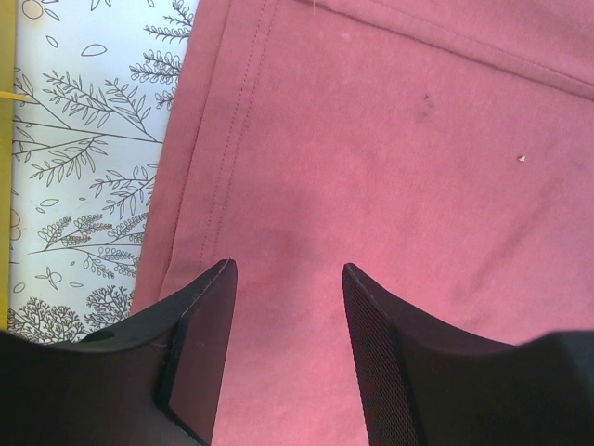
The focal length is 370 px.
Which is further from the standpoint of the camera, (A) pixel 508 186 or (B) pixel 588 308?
(B) pixel 588 308

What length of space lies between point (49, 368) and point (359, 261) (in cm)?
16.9

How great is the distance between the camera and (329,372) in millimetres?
212

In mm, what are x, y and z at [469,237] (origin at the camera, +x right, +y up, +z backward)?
(98, -6, -198)

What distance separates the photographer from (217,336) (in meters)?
0.117

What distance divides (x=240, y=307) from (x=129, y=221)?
2.88 inches

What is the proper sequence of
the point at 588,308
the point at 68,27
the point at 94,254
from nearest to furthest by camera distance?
1. the point at 68,27
2. the point at 94,254
3. the point at 588,308

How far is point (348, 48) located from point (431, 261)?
11.8 centimetres

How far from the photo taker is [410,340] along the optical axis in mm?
71

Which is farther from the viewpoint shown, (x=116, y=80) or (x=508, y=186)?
(x=508, y=186)

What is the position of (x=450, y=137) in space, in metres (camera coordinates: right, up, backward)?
(0.082, 0.045, -0.185)

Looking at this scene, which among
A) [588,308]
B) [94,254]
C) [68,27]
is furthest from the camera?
[588,308]

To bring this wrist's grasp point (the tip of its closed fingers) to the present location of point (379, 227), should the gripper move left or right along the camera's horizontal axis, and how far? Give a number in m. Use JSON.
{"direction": "right", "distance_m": 0.049}

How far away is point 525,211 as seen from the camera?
7.74 inches

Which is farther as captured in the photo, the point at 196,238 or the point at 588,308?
the point at 588,308

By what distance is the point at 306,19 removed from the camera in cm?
16.7

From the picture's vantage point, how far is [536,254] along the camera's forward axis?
203 mm

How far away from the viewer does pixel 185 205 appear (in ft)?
0.599

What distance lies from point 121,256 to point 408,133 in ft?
0.525

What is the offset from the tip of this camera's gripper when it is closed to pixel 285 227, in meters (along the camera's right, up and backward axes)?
(-0.001, 0.018, -0.041)

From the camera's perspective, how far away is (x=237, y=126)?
176 millimetres

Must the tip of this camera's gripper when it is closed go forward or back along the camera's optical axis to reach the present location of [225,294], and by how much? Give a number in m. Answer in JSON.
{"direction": "back", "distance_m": 0.020}

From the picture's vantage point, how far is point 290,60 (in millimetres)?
171

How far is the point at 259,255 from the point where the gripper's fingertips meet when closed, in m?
0.046

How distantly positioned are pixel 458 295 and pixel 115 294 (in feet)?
0.622

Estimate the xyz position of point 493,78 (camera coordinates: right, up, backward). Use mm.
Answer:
(101, 73, -179)

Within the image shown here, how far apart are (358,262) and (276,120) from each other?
0.282ft
